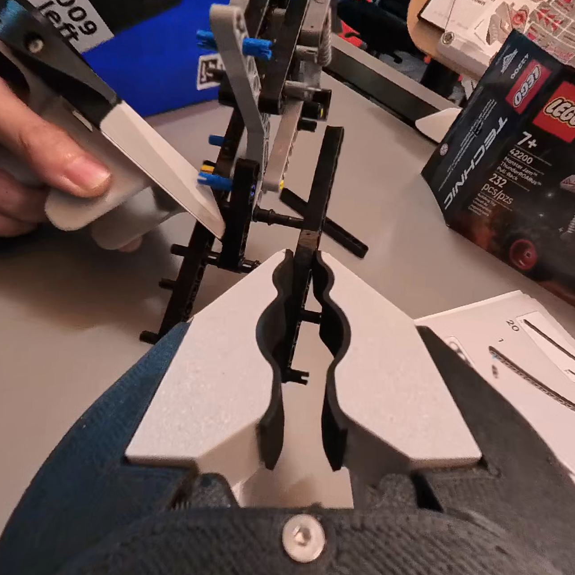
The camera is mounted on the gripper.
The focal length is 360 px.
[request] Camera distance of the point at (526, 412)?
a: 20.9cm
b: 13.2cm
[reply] a: 20.9cm
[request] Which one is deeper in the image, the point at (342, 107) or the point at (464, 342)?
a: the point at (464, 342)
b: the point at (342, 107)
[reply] b: the point at (342, 107)
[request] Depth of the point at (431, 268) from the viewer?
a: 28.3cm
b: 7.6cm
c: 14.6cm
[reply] a: 28.3cm
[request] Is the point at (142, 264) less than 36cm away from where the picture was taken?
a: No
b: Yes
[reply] b: Yes
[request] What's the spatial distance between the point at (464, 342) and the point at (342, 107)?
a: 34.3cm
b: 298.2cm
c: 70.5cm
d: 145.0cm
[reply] a: 34.3cm
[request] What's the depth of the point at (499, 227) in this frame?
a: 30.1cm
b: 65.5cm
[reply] a: 30.1cm
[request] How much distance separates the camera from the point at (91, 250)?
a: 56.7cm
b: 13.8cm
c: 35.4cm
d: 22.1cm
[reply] d: 22.1cm
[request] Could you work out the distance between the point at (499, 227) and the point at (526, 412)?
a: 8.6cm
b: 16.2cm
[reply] b: 16.2cm
